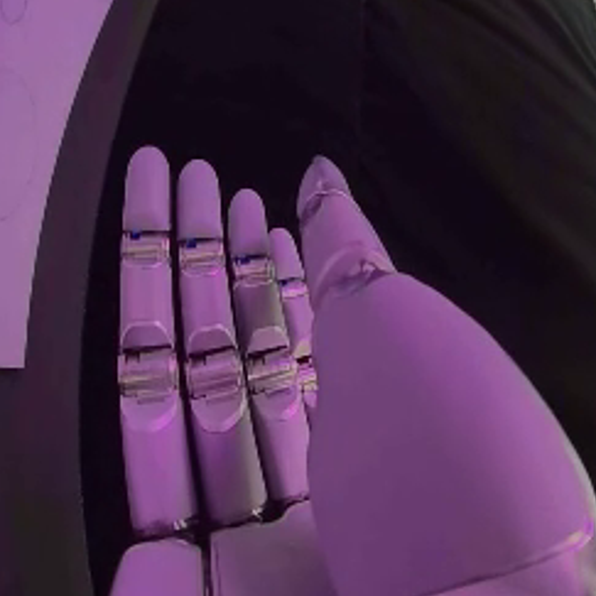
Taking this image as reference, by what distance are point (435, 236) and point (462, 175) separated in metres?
0.154

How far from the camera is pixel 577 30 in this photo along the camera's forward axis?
92.4 centimetres

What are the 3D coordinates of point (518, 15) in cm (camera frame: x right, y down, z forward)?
(72.6, -81.5, 82.5)

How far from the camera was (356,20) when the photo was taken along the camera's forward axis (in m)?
0.671

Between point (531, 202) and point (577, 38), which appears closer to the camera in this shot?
point (531, 202)

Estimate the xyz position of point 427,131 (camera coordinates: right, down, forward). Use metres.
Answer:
(0.279, -0.302, 0.664)

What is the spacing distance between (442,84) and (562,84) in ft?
1.987

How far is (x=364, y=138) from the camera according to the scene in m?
0.631

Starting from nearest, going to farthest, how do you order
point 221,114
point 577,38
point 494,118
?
point 221,114, point 494,118, point 577,38

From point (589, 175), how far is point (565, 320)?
1.551 ft

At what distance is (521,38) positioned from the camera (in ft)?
2.636

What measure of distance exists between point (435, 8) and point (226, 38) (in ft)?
1.886

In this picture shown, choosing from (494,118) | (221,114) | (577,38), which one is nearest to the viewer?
(221,114)

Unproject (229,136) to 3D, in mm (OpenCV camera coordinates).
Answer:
(-131, -231, 580)

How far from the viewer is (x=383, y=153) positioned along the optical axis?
0.636 meters

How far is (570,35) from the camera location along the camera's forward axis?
0.899 metres

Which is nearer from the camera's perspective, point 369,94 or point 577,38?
point 369,94

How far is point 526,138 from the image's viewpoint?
0.732m

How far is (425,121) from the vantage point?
2.187 ft

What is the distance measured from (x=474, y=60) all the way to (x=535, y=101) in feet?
0.814

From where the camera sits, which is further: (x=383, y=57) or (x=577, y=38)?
(x=577, y=38)

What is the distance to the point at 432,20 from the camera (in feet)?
2.373

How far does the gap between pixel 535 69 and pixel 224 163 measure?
1.000m
